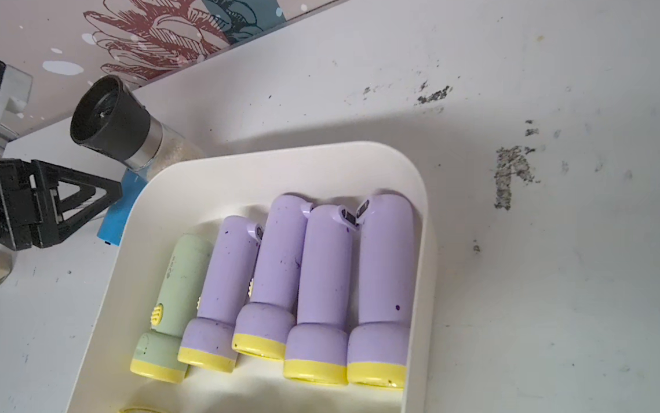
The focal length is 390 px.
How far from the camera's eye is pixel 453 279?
274mm

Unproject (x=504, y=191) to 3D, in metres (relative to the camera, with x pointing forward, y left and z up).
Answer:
(0.286, -0.120, 0.008)

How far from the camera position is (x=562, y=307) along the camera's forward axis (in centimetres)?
24.2

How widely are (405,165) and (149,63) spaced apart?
492 millimetres

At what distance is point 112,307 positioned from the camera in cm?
30.4

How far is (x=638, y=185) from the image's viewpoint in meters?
0.255

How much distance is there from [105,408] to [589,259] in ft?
1.195

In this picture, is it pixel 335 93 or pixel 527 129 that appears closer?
pixel 527 129

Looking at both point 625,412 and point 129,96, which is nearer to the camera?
point 625,412

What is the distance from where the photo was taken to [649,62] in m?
0.285

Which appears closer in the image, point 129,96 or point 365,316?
point 365,316

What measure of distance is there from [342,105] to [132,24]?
33.8 centimetres

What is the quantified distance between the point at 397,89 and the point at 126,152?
9.56 inches

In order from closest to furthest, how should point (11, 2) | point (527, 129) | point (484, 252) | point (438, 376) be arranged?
1. point (438, 376)
2. point (484, 252)
3. point (527, 129)
4. point (11, 2)

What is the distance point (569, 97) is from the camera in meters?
0.297

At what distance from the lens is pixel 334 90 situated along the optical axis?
0.395m

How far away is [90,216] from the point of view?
0.346 metres

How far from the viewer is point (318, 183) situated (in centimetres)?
30.2

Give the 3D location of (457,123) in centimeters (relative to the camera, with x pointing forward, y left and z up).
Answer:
(32.4, -9.7, 5.8)

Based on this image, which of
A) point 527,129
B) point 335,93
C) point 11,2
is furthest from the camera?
point 11,2

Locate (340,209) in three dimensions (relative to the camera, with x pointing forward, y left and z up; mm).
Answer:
(289, -6, -4)

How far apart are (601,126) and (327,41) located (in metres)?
0.258

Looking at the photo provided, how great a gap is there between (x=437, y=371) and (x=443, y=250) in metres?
0.078
